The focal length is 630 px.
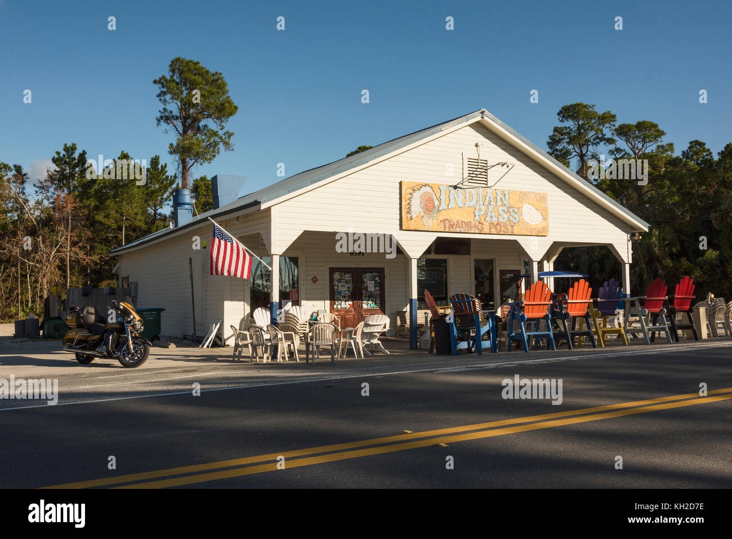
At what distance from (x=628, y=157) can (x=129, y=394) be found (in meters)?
41.7

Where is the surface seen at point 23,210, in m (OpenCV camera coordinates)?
(-19.57, -3.34, 35.81)

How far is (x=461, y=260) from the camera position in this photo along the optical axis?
71.2 feet

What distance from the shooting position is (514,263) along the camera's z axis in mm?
22953

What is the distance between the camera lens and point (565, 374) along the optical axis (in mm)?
9664

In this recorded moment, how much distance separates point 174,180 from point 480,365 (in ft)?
102

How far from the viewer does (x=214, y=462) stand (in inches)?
197

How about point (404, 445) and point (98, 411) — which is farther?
point (98, 411)

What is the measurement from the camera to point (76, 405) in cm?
802

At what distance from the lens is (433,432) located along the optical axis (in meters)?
5.93

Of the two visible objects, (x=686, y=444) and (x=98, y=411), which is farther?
(x=98, y=411)

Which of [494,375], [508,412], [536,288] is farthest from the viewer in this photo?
[536,288]

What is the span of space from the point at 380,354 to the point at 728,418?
8.95m

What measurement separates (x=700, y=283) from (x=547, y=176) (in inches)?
537

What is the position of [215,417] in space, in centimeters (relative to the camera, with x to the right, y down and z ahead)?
(-168, 164, 698)

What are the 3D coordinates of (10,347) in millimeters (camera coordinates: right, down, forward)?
(-10960, 2399, 19359)

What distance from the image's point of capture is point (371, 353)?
14688 millimetres

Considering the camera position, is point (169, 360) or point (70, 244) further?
point (70, 244)

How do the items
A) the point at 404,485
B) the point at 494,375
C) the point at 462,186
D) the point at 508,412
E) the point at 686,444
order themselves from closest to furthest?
the point at 404,485
the point at 686,444
the point at 508,412
the point at 494,375
the point at 462,186

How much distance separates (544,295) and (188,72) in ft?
101

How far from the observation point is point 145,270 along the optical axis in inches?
943

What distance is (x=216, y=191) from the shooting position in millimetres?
24094

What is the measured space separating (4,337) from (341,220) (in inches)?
708
